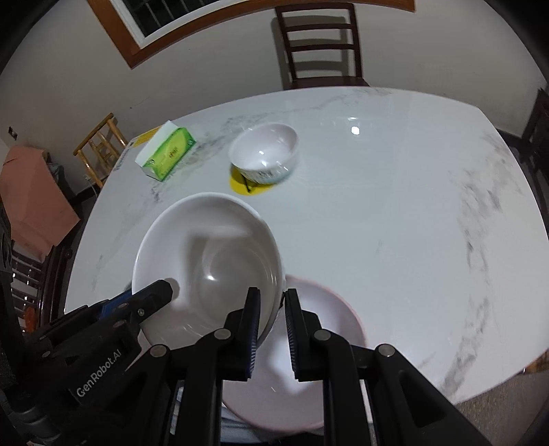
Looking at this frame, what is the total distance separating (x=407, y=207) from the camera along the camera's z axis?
268mm

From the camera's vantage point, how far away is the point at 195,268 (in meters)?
0.167

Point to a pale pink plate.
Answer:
[280,394]

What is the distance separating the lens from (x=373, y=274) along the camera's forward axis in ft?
0.803

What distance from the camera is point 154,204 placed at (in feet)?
1.356

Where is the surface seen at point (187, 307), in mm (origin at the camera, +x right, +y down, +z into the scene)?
(-68, 58, 157)

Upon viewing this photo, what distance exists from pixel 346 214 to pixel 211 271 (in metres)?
0.207

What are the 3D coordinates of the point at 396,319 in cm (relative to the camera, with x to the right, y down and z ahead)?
(15.6, 10.2, 21.3)

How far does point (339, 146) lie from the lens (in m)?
0.349

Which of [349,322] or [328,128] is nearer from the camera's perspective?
[349,322]

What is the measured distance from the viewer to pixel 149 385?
0.046 meters

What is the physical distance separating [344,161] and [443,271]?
24.0 centimetres

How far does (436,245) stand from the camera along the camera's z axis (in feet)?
0.763

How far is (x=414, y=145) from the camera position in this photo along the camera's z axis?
31.0cm

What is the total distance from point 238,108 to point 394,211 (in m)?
0.472

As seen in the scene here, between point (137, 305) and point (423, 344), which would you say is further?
point (423, 344)

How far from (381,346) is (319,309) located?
0.115 m

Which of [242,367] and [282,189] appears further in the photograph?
[282,189]
